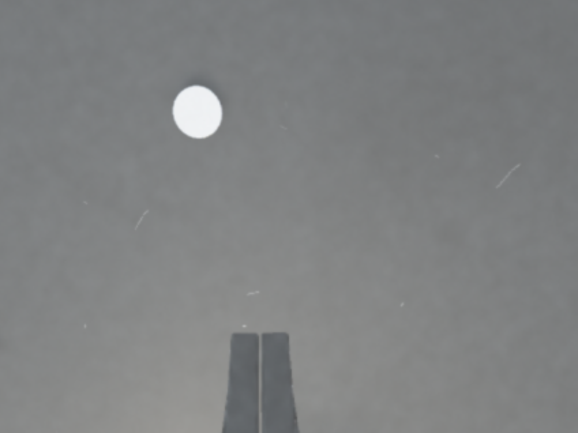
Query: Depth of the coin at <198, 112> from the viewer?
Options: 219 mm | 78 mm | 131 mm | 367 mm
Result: 219 mm
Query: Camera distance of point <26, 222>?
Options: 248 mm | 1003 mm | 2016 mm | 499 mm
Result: 248 mm
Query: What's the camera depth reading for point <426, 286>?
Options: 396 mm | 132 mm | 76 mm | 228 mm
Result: 228 mm
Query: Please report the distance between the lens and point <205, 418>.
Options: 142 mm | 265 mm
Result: 265 mm
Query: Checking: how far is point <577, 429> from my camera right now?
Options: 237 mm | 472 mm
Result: 237 mm
